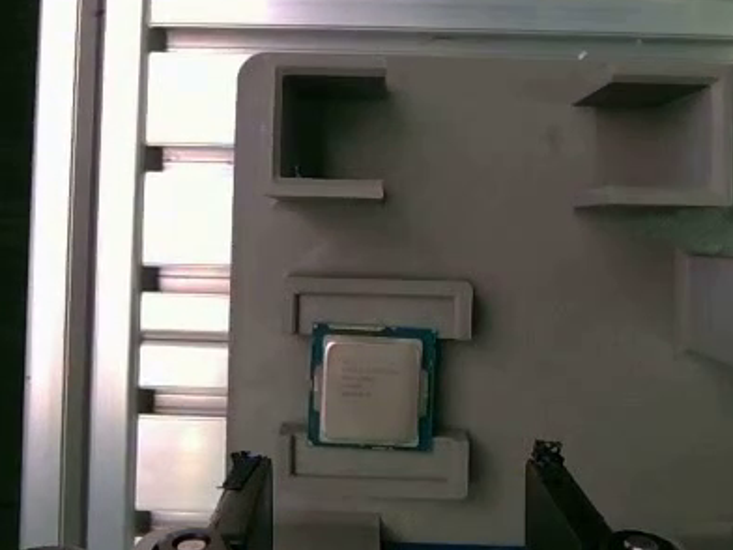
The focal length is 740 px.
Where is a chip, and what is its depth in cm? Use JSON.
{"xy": [371, 373], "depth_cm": 22.1}
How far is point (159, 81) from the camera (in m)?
0.25
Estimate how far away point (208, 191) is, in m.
0.24
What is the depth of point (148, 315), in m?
0.24
